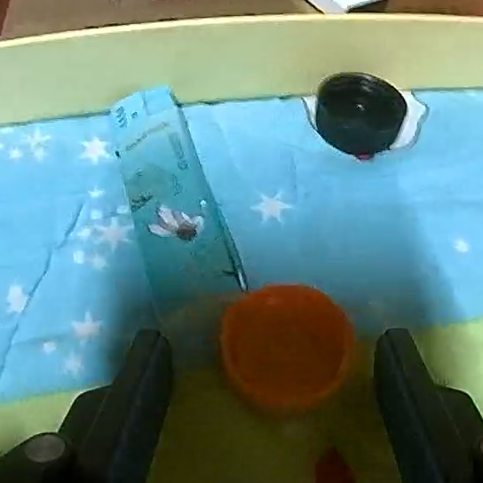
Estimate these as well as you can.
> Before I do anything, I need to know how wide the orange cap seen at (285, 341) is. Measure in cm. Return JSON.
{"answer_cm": 2.9}
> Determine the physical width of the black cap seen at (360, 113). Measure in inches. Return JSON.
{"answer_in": 1.1}
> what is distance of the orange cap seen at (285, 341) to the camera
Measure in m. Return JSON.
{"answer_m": 0.121}
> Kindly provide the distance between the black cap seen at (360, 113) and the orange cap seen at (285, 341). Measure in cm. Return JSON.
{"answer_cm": 8.1}
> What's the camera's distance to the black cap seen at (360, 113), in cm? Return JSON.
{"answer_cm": 17.1}
